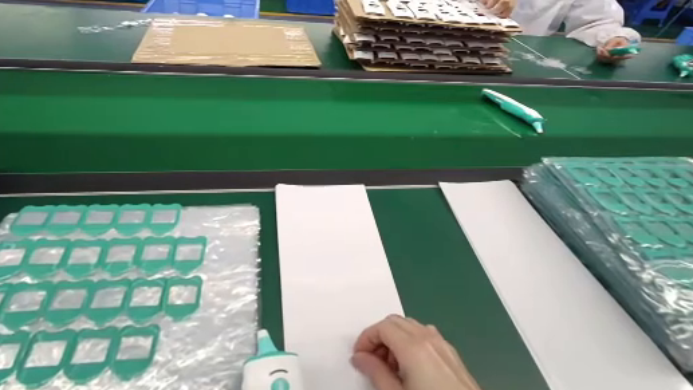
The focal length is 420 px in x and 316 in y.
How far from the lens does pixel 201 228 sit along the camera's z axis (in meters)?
0.460

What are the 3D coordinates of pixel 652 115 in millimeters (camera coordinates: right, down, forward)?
(892, -301, 1216)

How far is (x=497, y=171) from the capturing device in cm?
60.4

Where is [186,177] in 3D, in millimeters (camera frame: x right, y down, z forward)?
(-193, -28, 518)

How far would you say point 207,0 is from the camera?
155.1cm

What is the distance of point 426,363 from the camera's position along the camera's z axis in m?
0.369

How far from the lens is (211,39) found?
2.672ft

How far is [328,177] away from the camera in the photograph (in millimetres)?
560

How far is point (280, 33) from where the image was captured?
89.4cm

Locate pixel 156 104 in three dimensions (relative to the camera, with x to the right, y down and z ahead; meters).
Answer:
(-0.332, -0.201, 0.690)

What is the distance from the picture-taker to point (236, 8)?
157.2 cm

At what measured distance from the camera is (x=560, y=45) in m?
1.230
